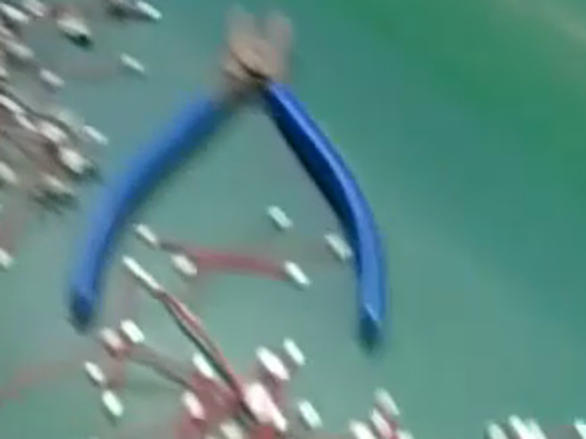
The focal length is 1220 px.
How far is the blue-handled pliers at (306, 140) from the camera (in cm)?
43.3
